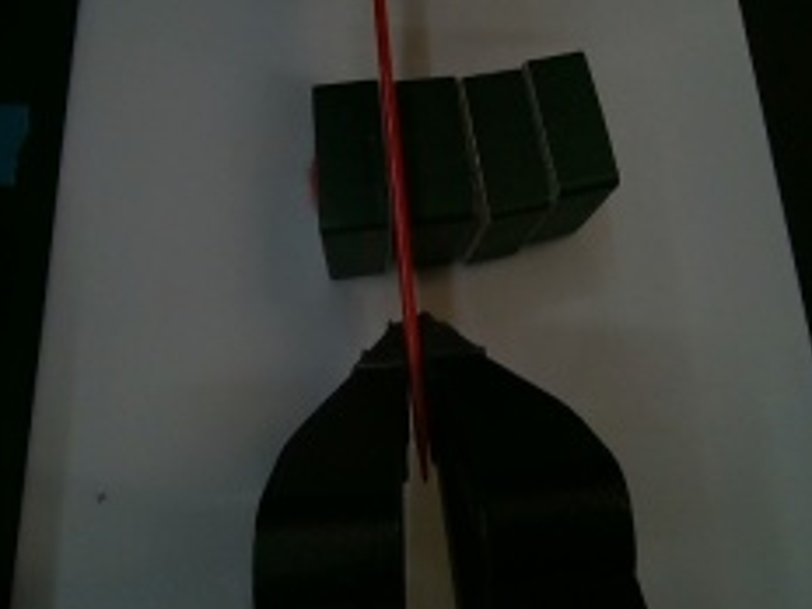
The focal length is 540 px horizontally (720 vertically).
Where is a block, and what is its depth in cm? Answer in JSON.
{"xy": [512, 187], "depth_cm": 14.2}
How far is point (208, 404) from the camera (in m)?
0.157
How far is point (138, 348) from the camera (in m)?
0.160
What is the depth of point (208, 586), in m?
0.143
